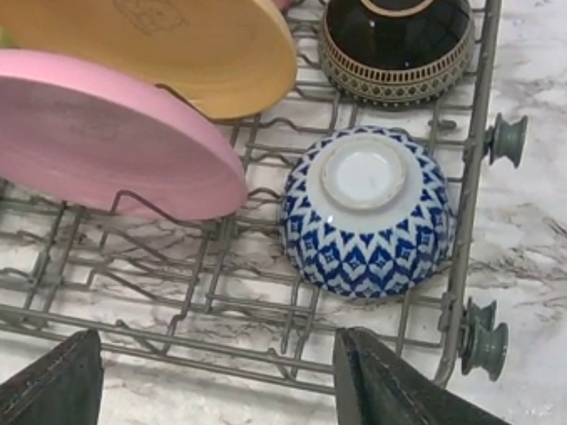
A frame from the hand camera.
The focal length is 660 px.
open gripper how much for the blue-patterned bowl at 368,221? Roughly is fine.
About 10 centimeters.
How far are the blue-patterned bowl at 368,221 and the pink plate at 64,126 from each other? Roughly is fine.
Looks like 19 centimeters.
